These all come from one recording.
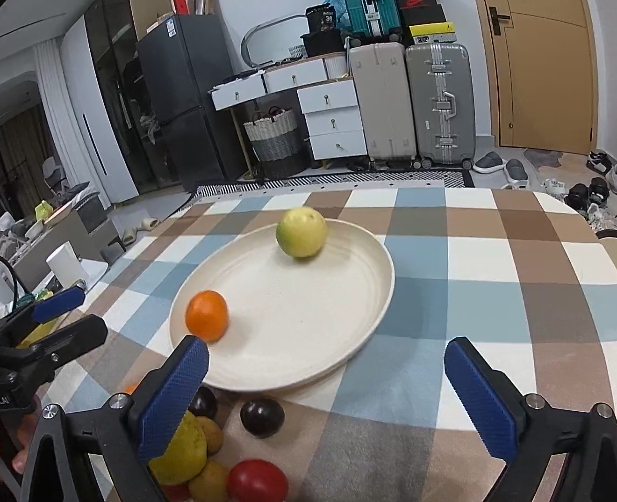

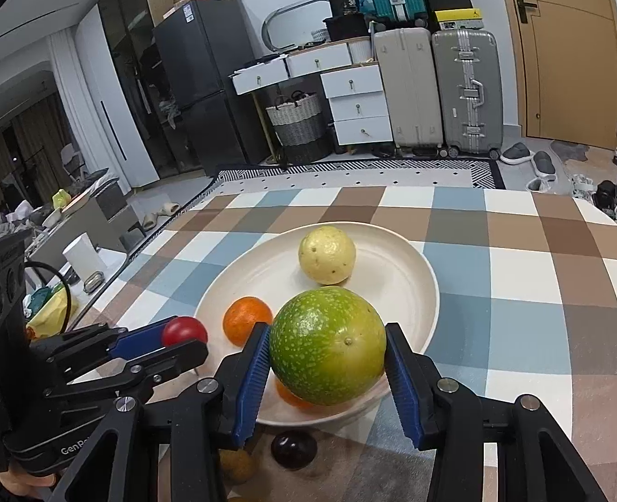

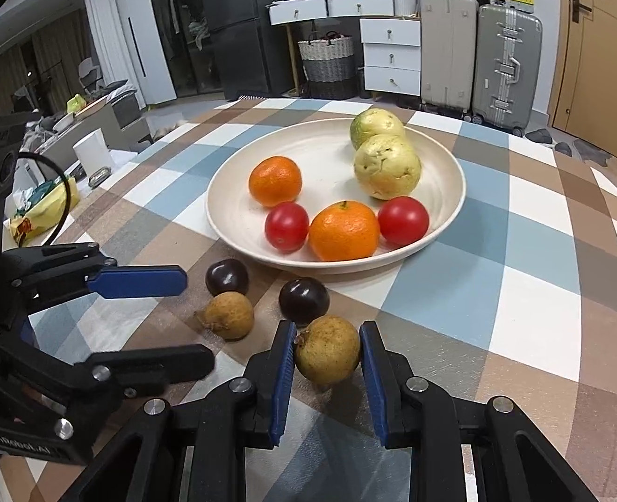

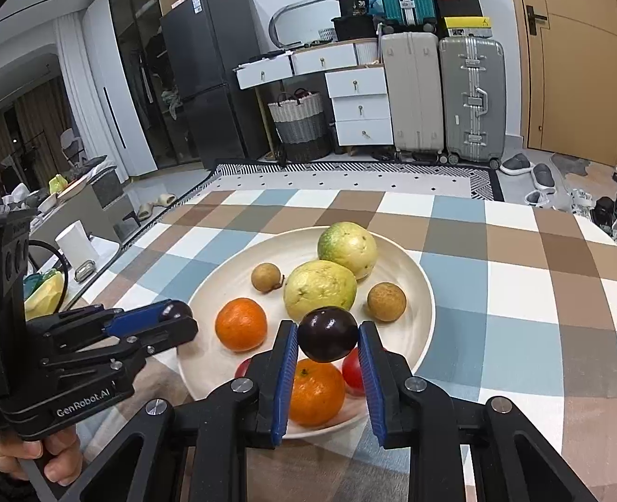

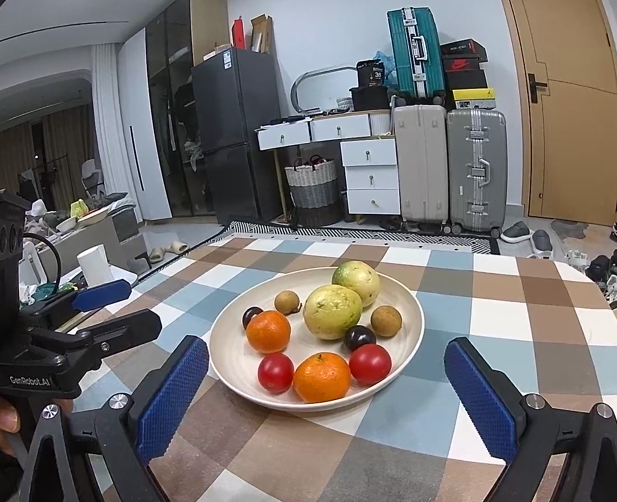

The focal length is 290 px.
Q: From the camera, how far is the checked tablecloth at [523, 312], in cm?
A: 24.2
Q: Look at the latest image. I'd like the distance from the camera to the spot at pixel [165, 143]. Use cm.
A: 268.8
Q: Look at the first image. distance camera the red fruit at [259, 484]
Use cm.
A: 10.8
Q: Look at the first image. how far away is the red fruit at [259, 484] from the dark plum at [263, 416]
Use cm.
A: 4.6
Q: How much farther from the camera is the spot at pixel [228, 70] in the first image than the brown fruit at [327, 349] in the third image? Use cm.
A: 187.6
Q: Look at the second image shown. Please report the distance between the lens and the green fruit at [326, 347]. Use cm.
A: 8.8
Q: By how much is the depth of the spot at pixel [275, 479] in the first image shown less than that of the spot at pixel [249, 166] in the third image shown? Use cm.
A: 15.1
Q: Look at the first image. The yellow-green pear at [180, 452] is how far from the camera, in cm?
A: 10.7
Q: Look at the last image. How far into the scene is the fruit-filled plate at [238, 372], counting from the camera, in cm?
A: 23.4
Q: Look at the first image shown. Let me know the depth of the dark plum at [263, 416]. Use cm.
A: 15.0
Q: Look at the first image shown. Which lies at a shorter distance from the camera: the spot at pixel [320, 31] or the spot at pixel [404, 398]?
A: spot at pixel [404, 398]
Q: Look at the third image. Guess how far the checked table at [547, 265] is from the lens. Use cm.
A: 15.5
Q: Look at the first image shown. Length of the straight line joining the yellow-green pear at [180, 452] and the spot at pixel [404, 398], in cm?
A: 13.5
